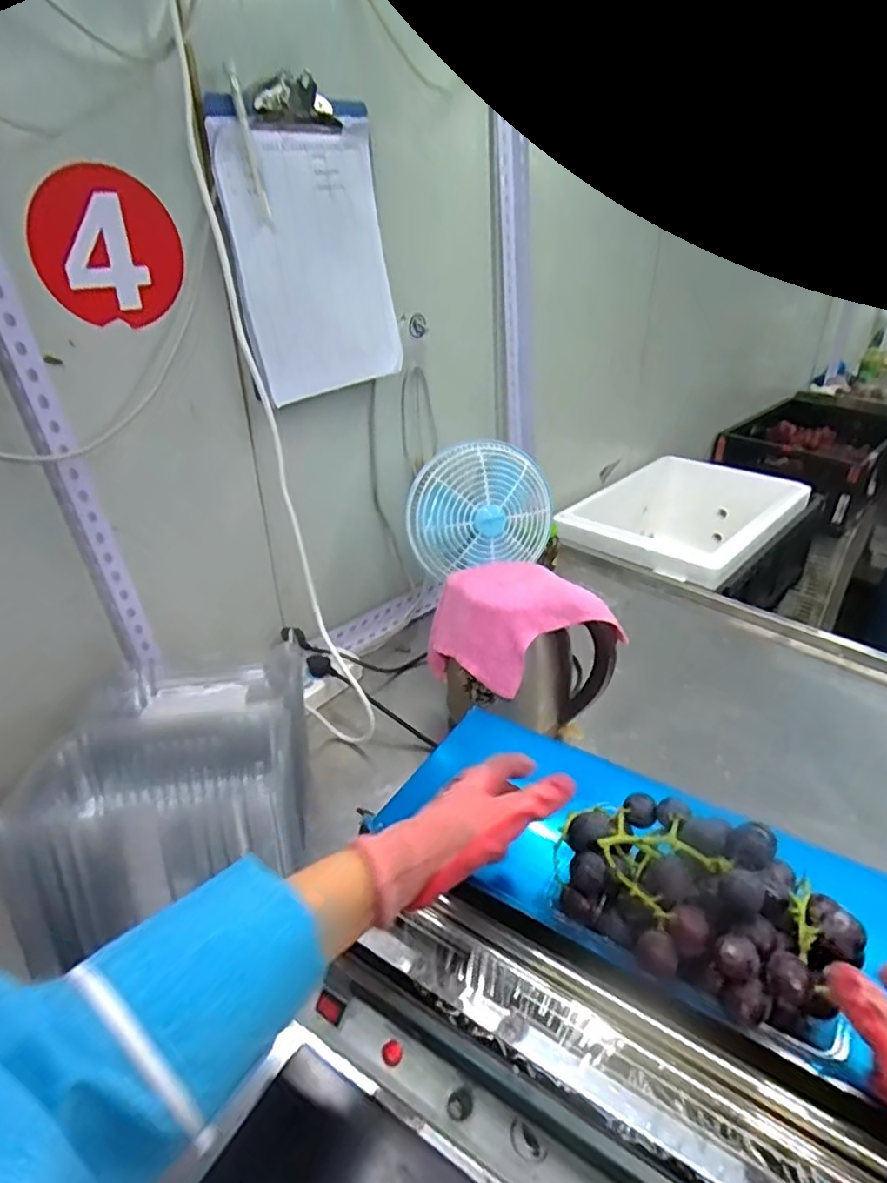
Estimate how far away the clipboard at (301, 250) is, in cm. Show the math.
Edges: (249, 93), (295, 405)
True size ≈ 36.1 cm
Size in the image = √((295 − 249)² + (405 − 93)²) = 315 px
Focal length ≈ 640 px
Distance from the camera = focal length × true size / size in the image = 640 × 36.1 / 315 = 73.3 cm
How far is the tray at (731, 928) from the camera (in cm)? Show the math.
Edges: (583, 809), (862, 968)
True size ≈ 20.2 cm
Size in the image = √((862 − 583)² + (968 − 809)²) = 321 px
Distance from the camera = focal length × true size / size in the image = 640 × 20.2 / 321 = 40.3 cm
